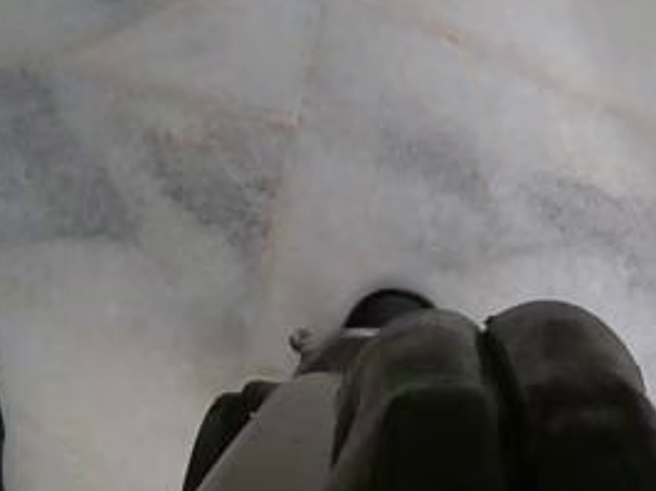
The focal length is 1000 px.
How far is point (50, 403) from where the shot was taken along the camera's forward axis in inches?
25.30

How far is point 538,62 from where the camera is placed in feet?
1.949

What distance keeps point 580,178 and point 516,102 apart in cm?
6.1

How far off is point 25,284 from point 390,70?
261mm

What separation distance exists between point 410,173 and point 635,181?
138 millimetres

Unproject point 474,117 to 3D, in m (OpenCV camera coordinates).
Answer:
(0.089, -0.078, 0.600)

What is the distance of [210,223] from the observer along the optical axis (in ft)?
2.047

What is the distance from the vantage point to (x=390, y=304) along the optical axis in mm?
601

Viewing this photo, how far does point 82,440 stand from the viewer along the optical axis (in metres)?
0.641

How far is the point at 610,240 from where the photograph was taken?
593 mm

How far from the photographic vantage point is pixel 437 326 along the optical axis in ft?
0.321

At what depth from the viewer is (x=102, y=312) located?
636 millimetres

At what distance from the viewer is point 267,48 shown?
614 millimetres

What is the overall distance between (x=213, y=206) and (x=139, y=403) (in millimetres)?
132

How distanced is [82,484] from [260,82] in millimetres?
275

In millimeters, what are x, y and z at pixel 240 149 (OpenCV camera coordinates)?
(-52, -59, 619)

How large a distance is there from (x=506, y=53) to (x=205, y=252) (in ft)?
0.725

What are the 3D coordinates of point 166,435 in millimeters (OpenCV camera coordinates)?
(-100, 119, 634)
